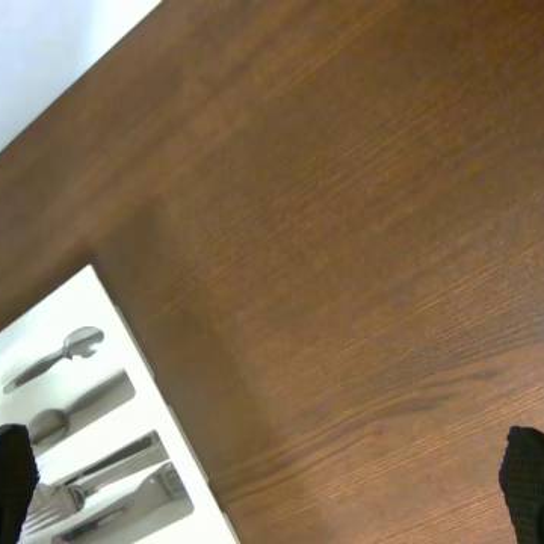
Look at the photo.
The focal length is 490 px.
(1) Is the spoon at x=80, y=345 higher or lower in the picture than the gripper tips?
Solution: higher
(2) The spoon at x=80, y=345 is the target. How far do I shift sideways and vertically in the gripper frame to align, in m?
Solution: left 0.175, down 0.186
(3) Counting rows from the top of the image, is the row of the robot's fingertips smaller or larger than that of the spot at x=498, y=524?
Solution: smaller
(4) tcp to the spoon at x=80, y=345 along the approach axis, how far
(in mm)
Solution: 320
